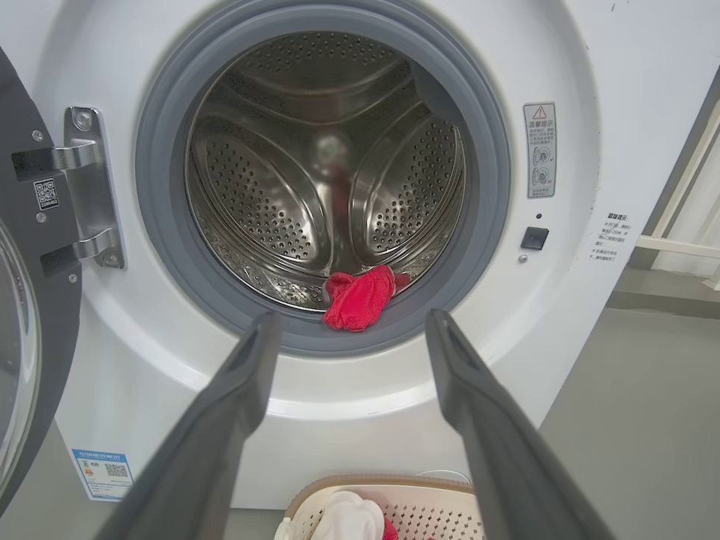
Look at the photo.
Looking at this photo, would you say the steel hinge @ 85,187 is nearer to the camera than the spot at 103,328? yep
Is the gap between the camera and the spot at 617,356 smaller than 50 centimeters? nope
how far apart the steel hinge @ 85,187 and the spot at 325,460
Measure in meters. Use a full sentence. A straight line from the steel hinge @ 85,187 to the spot at 325,460 would be 0.381 meters long.
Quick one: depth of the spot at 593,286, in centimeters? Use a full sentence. The spot at 593,286 appears at a camera distance of 35.7 centimeters.
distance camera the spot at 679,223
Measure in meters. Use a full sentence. The camera sees the spot at 679,223 at a depth of 1.330 meters.
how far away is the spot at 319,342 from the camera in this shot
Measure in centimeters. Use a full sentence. The distance from the camera to the spot at 319,342 is 39.0 centimeters.
